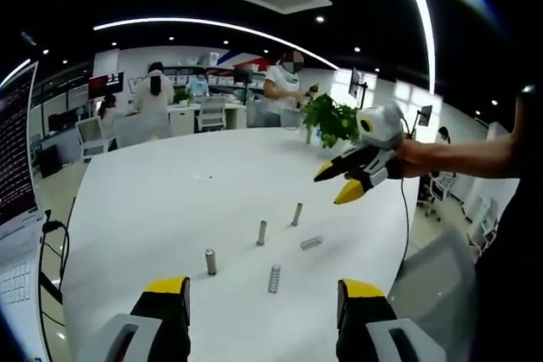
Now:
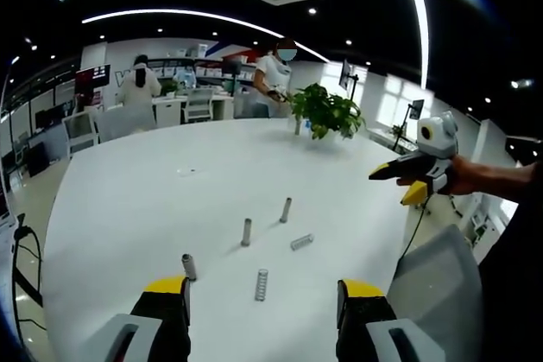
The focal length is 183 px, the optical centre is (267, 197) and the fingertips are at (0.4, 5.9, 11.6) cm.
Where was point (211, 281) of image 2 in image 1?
[227, 276]
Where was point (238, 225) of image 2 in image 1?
[253, 227]
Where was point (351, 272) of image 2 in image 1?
[355, 272]
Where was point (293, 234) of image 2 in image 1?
[304, 236]
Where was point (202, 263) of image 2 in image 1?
[222, 259]
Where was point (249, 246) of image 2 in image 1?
[264, 245]
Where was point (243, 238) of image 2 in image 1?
[258, 238]
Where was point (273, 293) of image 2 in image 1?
[284, 290]
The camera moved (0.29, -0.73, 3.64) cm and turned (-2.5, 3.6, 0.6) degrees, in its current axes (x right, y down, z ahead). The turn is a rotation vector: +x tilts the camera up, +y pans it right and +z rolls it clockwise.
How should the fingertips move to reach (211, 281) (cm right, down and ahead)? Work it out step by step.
Same point in image 1: (227, 276)
Lens distortion: too large to triangulate
Depth by eye ~ 24.9 cm
Right of the camera ~ -8.6 cm
Down from the camera ~ 12.8 cm
From the fingertips = (right, down, depth) - fingertips = (-8.6, 12.8, 24.9) - (0.4, 5.9, 11.6) = (-9.0, 6.9, 13.3) cm
Would closing now pinch that exact spot? no
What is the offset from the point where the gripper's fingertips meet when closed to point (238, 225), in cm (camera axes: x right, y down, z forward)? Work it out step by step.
Same point in image 1: (253, 227)
Lens distortion: small
Without the rotation = (253, 227) rotated by (2.5, -3.6, -0.6) degrees = (242, 219)
Shift in y = 219 - 225 = -6 px, too small to triangulate
Depth by eye ~ 36.2 cm
Right of the camera ~ -5.8 cm
Down from the camera ~ 5.7 cm
From the fingertips = (right, down, depth) - fingertips = (-5.8, 5.7, 36.2) - (0.4, 5.9, 11.6) = (-6.2, -0.2, 24.6) cm
Would closing now pinch that exact spot? no
